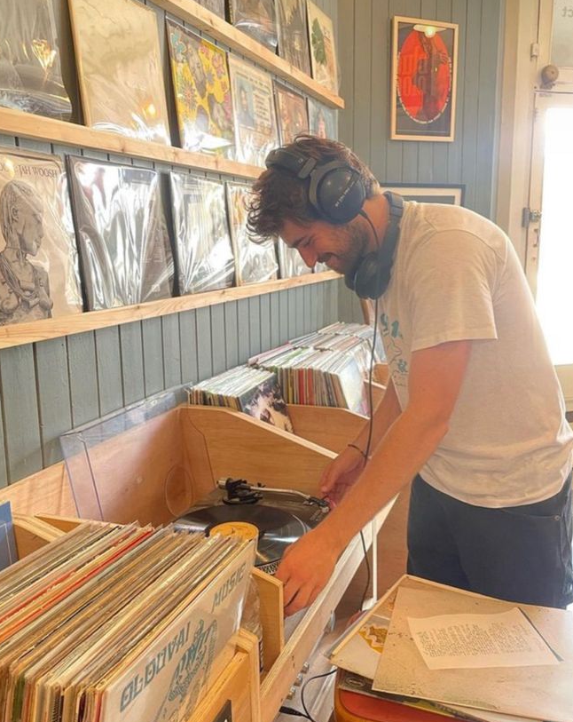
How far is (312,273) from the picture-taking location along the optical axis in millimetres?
2596

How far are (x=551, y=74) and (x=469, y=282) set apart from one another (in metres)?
3.04

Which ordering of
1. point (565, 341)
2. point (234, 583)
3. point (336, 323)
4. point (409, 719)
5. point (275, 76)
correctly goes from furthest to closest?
point (565, 341) > point (336, 323) > point (275, 76) > point (409, 719) > point (234, 583)

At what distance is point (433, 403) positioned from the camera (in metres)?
1.03

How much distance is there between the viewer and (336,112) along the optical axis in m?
2.91

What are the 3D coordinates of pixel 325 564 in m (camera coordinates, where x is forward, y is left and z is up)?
(0.96, -0.06, -0.32)

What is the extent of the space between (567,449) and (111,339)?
3.32 feet

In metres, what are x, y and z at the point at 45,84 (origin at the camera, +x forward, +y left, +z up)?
(1.15, 0.46, 0.53)

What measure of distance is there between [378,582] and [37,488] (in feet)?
4.22

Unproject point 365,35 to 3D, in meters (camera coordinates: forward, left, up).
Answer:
(3.08, -0.40, 1.66)

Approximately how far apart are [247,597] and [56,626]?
0.32m

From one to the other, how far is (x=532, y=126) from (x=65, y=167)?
3.11m

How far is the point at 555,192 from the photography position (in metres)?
3.69

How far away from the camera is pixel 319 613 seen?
1084mm

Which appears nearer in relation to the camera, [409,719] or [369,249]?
[409,719]

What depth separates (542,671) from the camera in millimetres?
942

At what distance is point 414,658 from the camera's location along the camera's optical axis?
0.98 metres

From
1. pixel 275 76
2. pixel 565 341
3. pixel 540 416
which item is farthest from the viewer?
pixel 565 341

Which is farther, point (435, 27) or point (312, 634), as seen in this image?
point (435, 27)

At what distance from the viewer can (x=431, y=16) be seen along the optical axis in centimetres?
318

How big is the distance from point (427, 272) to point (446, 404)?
0.23 metres

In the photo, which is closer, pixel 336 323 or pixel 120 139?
pixel 120 139

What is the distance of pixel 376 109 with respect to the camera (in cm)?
319
